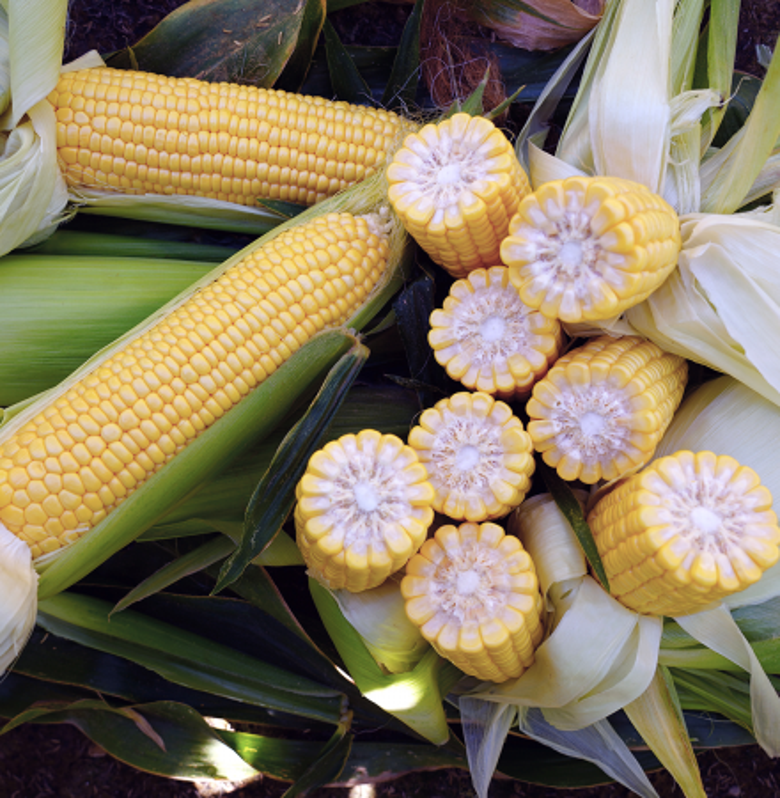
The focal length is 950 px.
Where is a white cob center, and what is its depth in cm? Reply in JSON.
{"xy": [491, 325], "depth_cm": 33.1}
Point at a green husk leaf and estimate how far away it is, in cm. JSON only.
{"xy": [185, 657], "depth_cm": 38.6}
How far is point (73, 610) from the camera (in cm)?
38.6
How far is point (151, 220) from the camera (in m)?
0.400
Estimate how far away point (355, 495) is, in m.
0.306
